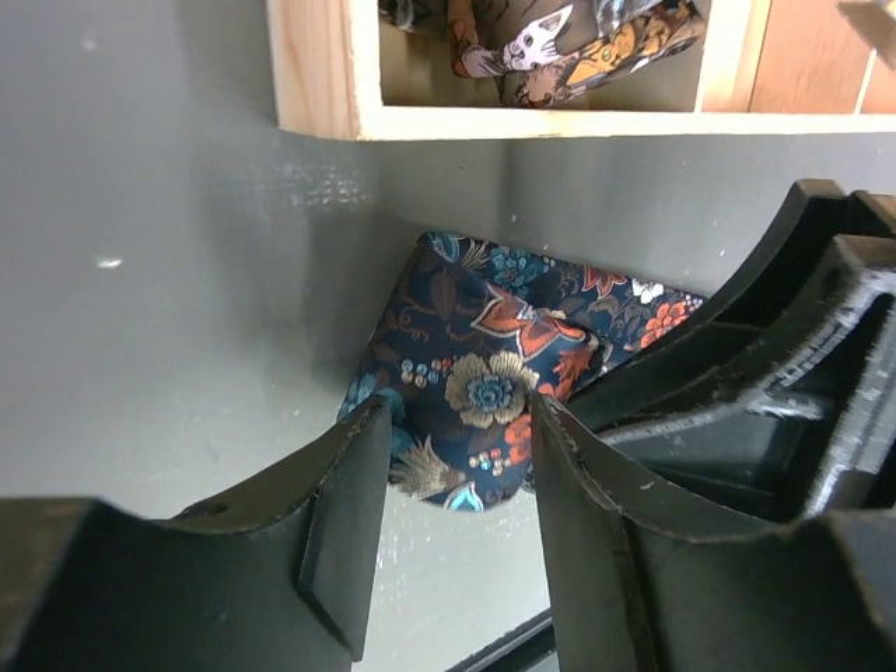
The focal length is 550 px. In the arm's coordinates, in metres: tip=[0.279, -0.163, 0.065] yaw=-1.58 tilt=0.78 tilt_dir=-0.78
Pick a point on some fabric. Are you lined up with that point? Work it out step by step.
Fabric: at (486, 322)
Where the gripper would land if lowered straight down: (457, 406)
Offset right in the image ≈ 0.013 m
Offset up in the image ≈ 0.020 m
Image right, in the arm's axes = (cos(yaw), sin(yaw)) = (cos(-1.58), sin(-1.58)) = (-0.009, -1.000)
Image up, in the arm's axes = (-sin(yaw), cos(yaw)) = (1.000, -0.009)
Move = offset right × image right + offset up × image up = 0.013 × (-0.009, -1.000) + 0.020 × (1.000, -0.009) = (0.020, -0.013) m
New position = tip + move = (0.279, -0.163) + (0.020, -0.013) = (0.299, -0.176) m
Length of the move = √(0.020² + (-0.013)²) = 0.024 m
Lined up (within 0.02 m)? 0.024 ≥ 0.02, so no
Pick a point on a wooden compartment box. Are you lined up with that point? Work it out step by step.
Wooden compartment box: at (779, 66)
Where the gripper would land if lowered straight down: (457, 406)
Offset right in the image ≈ 0.195 m
Offset up in the image ≈ 0.100 m
Image right, in the arm's axes = (cos(yaw), sin(yaw)) = (cos(-1.58), sin(-1.58)) = (-0.009, -1.000)
Image up, in the arm's axes = (-sin(yaw), cos(yaw)) = (1.000, -0.009)
Move = offset right × image right + offset up × image up = 0.195 × (-0.009, -1.000) + 0.100 × (1.000, -0.009) = (0.098, -0.196) m
New position = tip + move = (0.279, -0.163) + (0.098, -0.196) = (0.377, -0.359) m
Length of the move = √(0.098² + (-0.196)²) = 0.219 m
Lined up (within 0.02 m)? 0.219 ≥ 0.02, so no
